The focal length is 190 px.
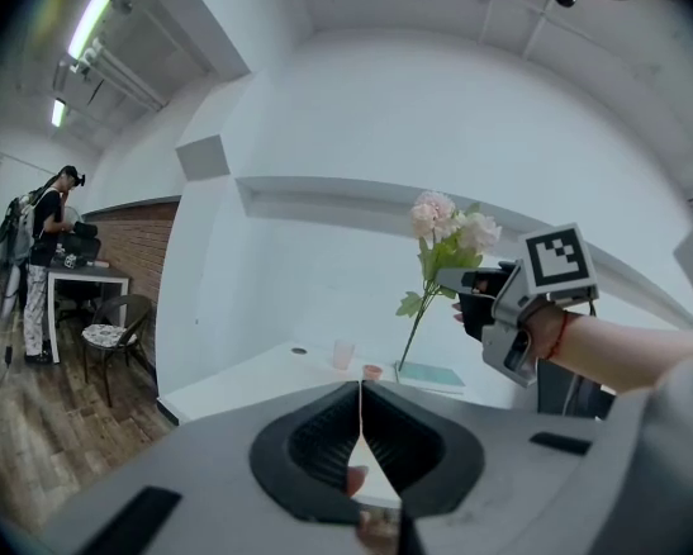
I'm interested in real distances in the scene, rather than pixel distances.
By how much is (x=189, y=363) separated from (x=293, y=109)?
1.414m

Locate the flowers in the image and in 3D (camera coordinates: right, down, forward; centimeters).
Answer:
(449,232), at (13.1, -5.9, 22.3)

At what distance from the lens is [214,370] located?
2.834 ft

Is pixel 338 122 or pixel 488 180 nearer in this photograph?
pixel 488 180

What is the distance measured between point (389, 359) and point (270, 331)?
581 mm

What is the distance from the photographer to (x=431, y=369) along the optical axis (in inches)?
27.44

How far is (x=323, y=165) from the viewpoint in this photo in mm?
743

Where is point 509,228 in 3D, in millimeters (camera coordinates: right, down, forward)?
(758, -236, 708)

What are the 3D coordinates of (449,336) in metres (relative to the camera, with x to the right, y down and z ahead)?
(0.439, 0.253, 0.734)

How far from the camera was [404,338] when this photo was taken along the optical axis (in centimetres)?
77.1

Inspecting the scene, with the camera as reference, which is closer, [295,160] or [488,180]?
[488,180]

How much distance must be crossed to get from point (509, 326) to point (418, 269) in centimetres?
67.5

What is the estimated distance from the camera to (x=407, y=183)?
2.190ft

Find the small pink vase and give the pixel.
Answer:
(343,354)

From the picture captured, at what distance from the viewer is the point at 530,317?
11.7cm

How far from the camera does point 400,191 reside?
72.4 centimetres

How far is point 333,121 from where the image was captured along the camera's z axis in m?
0.765

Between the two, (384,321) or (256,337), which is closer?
(384,321)

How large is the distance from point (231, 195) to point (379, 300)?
2.899 feet
